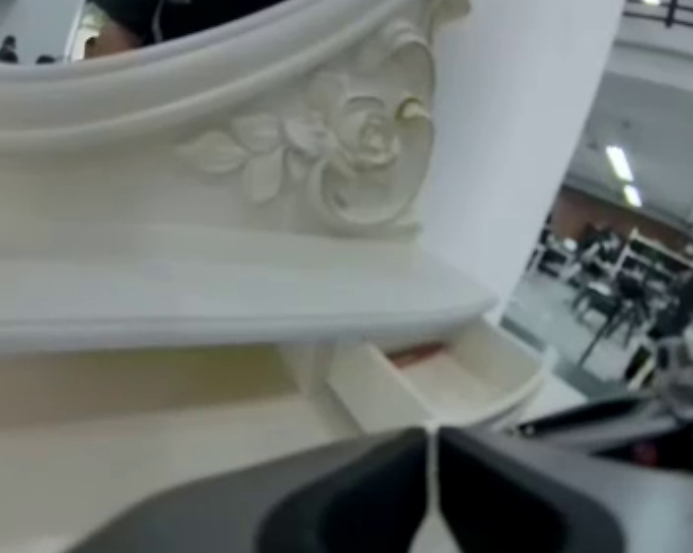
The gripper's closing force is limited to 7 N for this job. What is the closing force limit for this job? The closing force is limited to 7 N.
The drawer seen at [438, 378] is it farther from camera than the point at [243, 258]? yes
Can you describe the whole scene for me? A gripper is held close to a pale piece of furniture with carved floral decoration, a shelf and a small compartment pulled out with something reddish inside. Above the carving is the curved frame of what looks like a mirror. The background on the right shows a large, blurry indoor room with ceiling lights and assorted equipment.
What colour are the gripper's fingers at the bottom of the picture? The gripper's fingers are black or dark grey.
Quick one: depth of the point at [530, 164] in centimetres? 45.1 centimetres
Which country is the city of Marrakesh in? Marrakesh is in Morocco.
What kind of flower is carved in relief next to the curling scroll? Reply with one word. Rose
